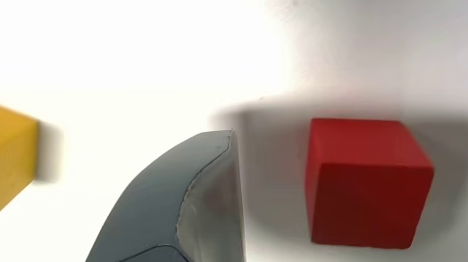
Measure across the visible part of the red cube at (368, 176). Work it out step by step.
Real size ≈ 5.4 cm
Edges: (364, 246), (373, 120)
Apparent size = √((373 - 364)² + (246 - 120)²) = 126 px
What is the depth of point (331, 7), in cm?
13.3
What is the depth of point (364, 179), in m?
0.126
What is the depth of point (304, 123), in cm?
15.9
